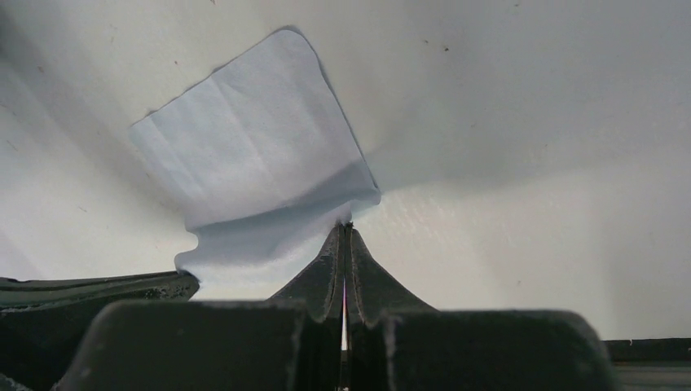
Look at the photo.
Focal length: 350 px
range to the point at column 543, row 85	115 mm.
the point at column 455, row 124 depth (from camera)	133 mm.
the point at column 499, row 113 z distance from camera	125 mm.
the point at column 558, row 87 z distance from camera	114 mm.
deeper of the point at column 43, row 176 and the point at column 507, row 121	The point at column 43, row 176.
measured distance the point at column 586, row 68 to the point at column 543, row 85	12 mm.
